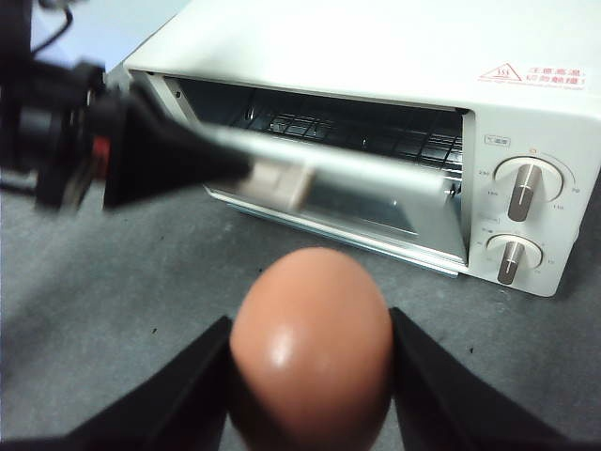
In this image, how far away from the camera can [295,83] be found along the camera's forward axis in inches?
10.92

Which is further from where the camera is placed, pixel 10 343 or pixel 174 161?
pixel 10 343

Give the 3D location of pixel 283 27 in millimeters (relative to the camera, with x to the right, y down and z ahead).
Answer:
(-19, -149, 323)

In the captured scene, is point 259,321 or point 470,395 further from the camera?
point 259,321

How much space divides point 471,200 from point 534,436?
23.4cm

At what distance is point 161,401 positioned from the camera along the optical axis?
77 mm

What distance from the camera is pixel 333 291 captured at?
0.328 feet

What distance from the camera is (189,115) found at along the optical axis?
40.2cm

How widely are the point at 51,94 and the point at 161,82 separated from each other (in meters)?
0.138

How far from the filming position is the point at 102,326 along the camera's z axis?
451 mm

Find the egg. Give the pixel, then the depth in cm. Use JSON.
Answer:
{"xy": [310, 344], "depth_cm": 9.2}

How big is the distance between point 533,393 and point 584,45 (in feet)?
0.777

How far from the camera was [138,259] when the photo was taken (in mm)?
498

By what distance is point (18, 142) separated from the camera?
229 millimetres

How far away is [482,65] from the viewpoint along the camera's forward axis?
236mm

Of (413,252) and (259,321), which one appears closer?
(259,321)

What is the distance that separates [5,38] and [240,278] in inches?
11.29

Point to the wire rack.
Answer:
(346, 128)

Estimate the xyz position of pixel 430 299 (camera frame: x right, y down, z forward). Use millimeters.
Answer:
(109, 67, 377)
